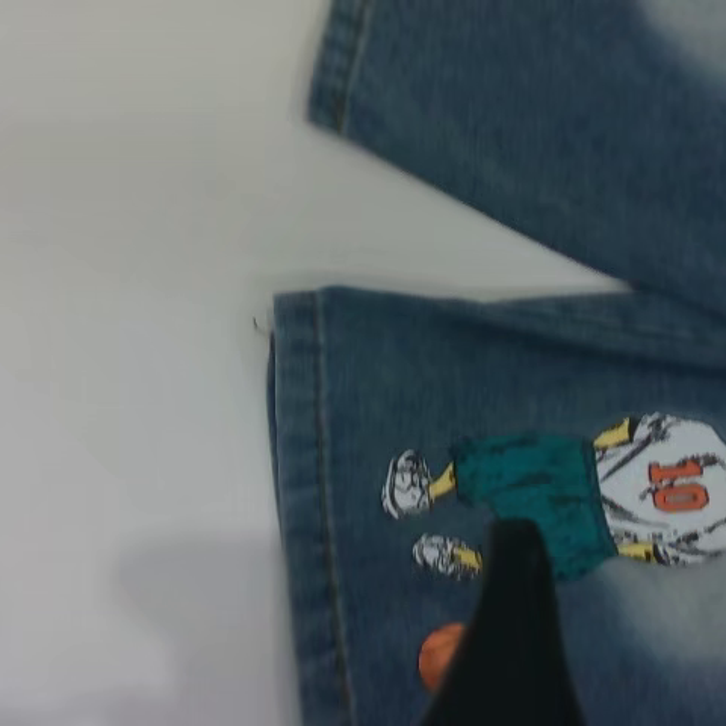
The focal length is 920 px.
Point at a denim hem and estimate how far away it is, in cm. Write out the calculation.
Location: (297, 378)
Edges: (280, 513), (329, 509)
Span in pixels = √((329 − 280)² + (513 − 509)²) = 49 px
Physical span ≈ 1.8 cm
Distance from the camera = focal length × physical span / span in pixels = 920 × 1.8 / 49 = 33.8 cm
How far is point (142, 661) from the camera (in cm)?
30.8
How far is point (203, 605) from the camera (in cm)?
31.7
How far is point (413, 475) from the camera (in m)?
0.34
